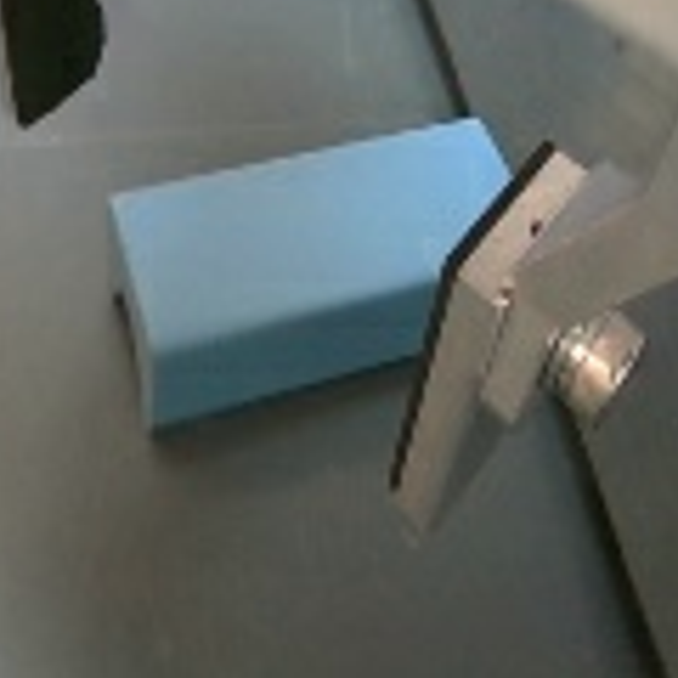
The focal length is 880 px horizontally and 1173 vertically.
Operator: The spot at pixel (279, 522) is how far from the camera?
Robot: 19.7 cm
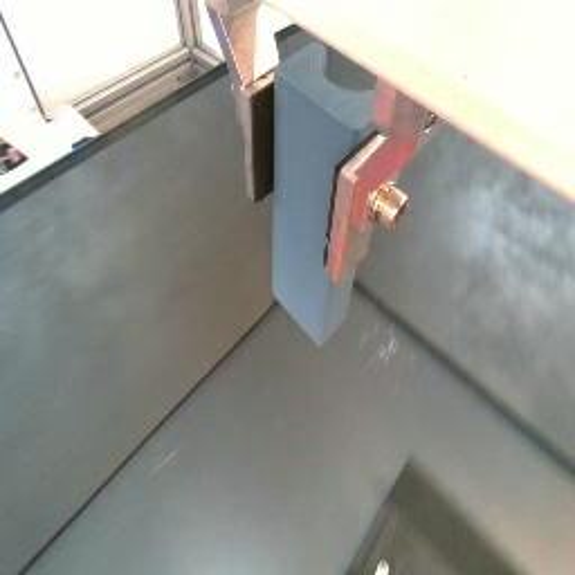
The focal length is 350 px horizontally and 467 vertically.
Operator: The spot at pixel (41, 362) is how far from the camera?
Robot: 31.8 cm
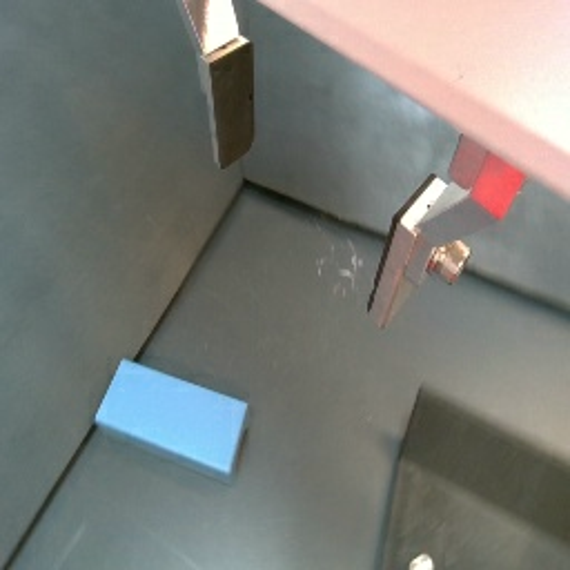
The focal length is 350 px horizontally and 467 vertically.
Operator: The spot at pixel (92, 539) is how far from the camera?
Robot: 22.6 cm
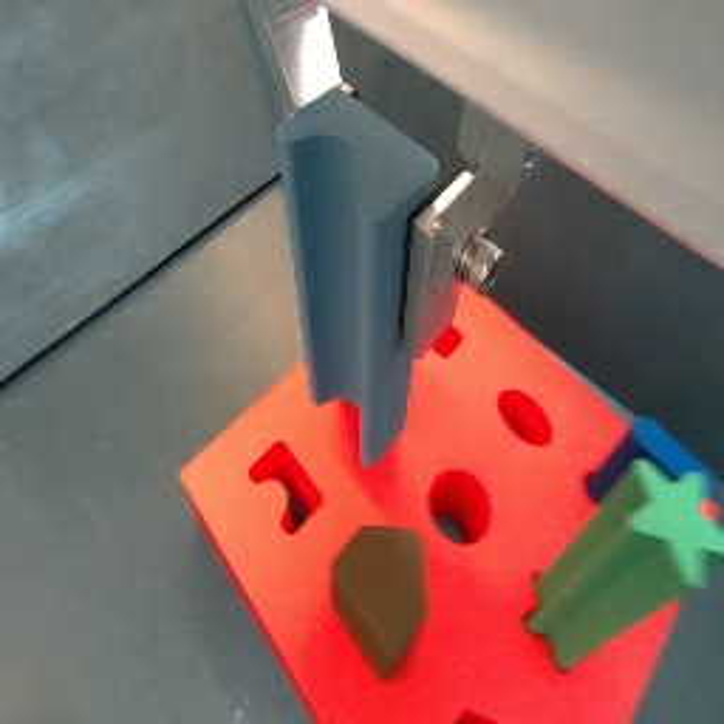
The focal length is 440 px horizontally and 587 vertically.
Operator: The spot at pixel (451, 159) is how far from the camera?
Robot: 38.3 cm
